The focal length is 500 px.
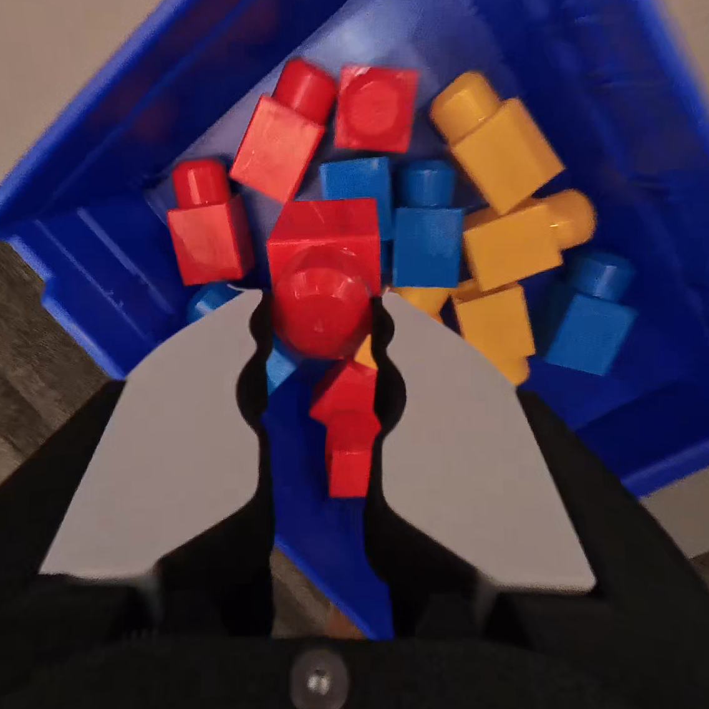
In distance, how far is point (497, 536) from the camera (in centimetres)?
7.0

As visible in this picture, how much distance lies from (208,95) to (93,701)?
0.721 feet

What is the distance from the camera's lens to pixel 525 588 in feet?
0.213

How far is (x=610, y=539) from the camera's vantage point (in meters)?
0.072

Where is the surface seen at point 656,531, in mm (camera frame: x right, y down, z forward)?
(41, 24, 73)

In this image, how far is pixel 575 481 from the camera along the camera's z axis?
7.9cm

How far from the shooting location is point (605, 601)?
0.210ft

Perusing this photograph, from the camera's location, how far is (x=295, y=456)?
10.46 inches

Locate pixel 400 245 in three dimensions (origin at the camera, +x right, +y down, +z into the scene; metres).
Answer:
(0.020, -0.052, 0.235)

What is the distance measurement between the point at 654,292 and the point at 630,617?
8.99 inches

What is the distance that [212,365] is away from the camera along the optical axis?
96mm

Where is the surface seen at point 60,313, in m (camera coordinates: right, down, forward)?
(-0.113, -0.016, 0.183)

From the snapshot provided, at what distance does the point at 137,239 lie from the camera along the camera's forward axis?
0.240 metres

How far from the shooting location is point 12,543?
6.3 cm
